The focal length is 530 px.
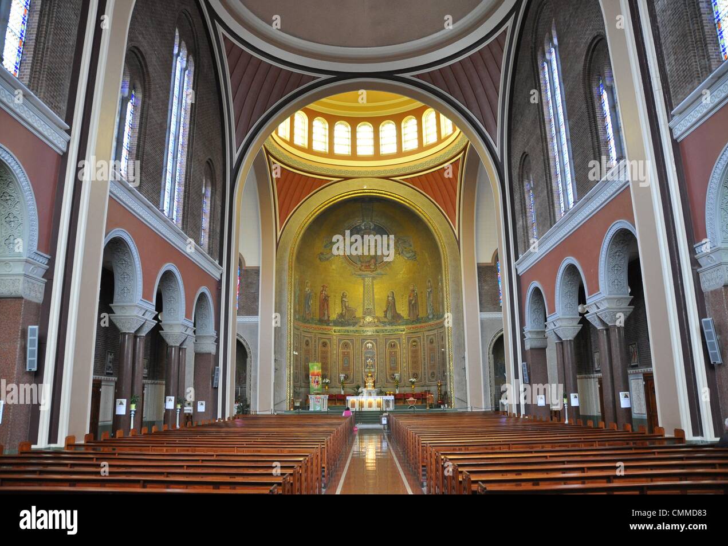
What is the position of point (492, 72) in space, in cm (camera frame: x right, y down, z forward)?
(472, -735, 1935)

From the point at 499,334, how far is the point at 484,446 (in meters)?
21.3

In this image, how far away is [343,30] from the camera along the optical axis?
64.2 feet

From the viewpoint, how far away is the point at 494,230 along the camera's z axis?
29.8 m

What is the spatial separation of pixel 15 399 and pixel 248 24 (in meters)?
14.7

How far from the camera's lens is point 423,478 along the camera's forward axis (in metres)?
10.2

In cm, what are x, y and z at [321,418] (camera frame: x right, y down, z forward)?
(-162, 558, 2025)

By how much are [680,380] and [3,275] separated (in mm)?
11631

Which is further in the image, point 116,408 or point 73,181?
point 116,408

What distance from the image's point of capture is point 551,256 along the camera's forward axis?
53.5ft

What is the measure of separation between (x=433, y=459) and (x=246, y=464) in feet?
9.58

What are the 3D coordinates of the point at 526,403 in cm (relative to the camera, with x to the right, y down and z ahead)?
(574, 461, 1863)

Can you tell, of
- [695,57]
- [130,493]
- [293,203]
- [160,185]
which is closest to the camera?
[130,493]

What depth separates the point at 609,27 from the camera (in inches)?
440

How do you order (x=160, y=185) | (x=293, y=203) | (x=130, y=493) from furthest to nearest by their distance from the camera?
1. (x=293, y=203)
2. (x=160, y=185)
3. (x=130, y=493)

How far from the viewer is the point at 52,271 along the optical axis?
9.18m

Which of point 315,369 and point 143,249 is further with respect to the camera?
point 315,369

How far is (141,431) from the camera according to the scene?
12.8m

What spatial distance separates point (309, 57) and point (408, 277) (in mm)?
18009

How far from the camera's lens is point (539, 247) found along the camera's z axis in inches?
680

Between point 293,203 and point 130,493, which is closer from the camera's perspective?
point 130,493

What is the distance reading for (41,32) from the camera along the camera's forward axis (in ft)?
30.3

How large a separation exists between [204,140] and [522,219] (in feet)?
37.7
